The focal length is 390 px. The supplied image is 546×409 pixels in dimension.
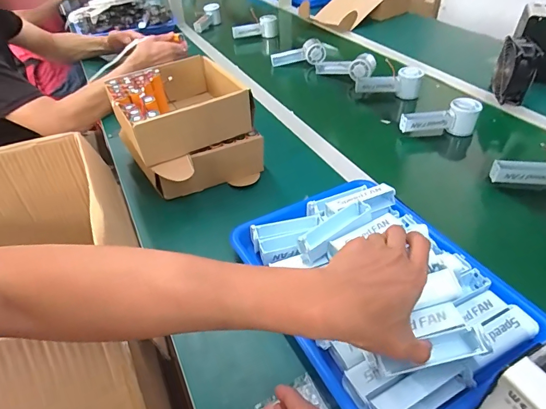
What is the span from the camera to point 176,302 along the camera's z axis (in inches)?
11.22

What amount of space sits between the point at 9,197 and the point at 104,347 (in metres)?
0.409

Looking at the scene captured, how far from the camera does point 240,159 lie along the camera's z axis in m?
0.655

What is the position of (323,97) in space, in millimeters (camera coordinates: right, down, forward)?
(144, -302, 1093)

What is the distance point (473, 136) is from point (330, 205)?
416 mm

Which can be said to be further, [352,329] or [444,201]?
[444,201]

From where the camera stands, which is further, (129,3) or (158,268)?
(129,3)

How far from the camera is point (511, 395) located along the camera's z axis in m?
0.258

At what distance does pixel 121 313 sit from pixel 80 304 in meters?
0.028

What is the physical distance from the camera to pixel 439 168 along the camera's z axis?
0.841 meters

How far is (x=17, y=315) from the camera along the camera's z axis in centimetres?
26.9

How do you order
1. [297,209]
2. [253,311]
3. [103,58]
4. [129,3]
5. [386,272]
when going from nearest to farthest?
[253,311], [386,272], [297,209], [103,58], [129,3]

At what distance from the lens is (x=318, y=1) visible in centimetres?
149.4

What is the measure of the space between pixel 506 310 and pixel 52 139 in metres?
0.666

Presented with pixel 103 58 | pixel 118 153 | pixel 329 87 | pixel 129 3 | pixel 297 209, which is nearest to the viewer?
pixel 297 209

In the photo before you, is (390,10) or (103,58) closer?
(103,58)

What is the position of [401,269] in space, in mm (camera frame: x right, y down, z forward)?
(112, 57, 339)

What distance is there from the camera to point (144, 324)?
11.44 inches

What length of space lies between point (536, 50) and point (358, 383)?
2.585ft

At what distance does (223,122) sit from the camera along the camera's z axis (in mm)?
593

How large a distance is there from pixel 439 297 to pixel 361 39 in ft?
3.516

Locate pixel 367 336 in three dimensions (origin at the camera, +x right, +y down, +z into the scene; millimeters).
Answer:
(76, 105, 309)

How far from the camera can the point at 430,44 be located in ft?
4.582
